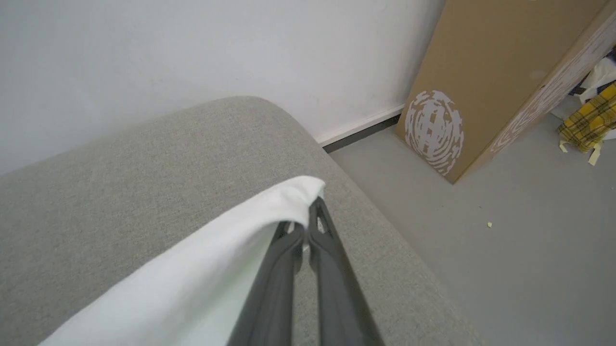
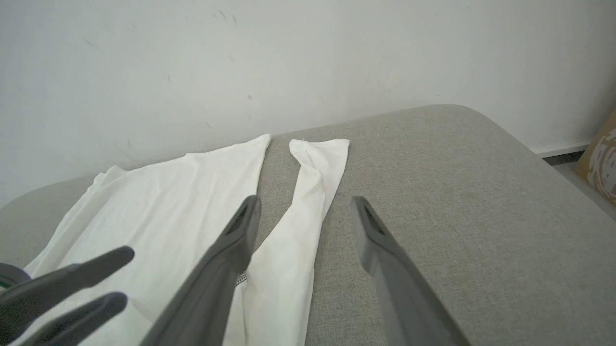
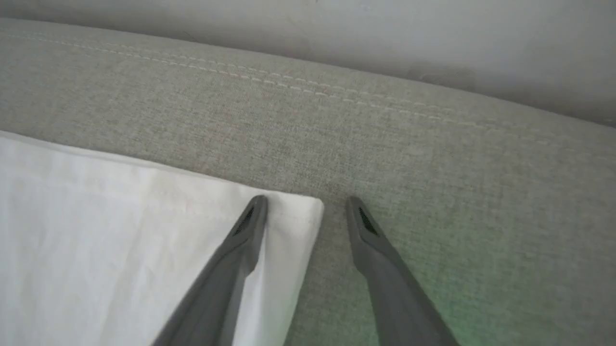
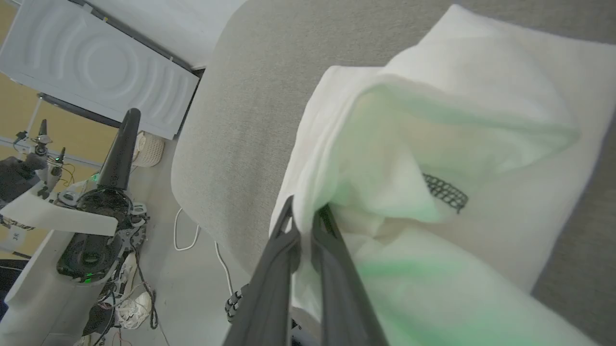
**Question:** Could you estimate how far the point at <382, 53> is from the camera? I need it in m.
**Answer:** Around 0.215 metres

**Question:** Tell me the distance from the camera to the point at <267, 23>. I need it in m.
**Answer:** Around 0.370 metres

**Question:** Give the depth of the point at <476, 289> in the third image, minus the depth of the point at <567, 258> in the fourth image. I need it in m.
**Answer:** -0.023 metres

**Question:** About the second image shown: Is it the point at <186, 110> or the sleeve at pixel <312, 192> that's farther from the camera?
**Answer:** The point at <186, 110>

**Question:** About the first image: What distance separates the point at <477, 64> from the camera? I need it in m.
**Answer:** Around 0.478 metres

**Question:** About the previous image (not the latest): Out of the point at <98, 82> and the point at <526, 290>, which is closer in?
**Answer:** The point at <526, 290>

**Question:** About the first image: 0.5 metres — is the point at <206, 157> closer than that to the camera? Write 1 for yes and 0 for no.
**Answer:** 1

